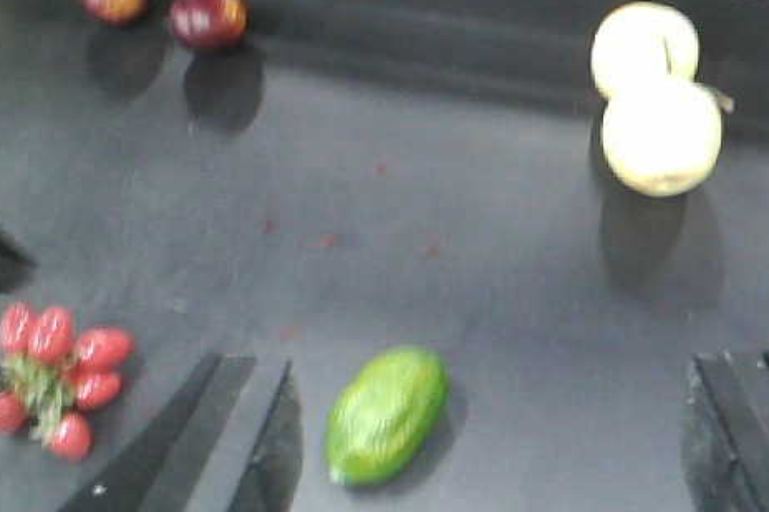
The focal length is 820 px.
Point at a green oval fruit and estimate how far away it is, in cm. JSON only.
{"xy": [383, 415], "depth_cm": 44.1}
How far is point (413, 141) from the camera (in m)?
0.66
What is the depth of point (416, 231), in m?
0.59
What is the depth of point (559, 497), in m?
0.45
